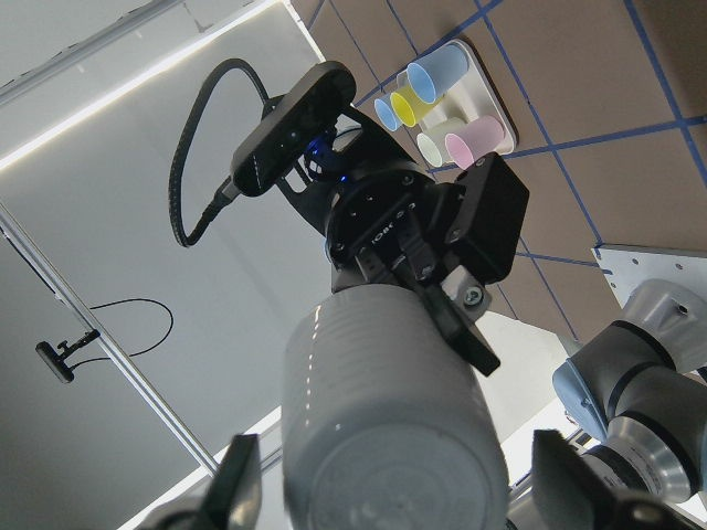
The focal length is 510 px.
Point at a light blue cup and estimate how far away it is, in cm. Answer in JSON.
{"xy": [433, 74], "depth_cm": 85.0}
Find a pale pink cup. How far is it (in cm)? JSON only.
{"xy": [467, 144], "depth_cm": 87.9}
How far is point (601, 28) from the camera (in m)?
0.616
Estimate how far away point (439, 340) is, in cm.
16.4
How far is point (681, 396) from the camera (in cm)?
61.7
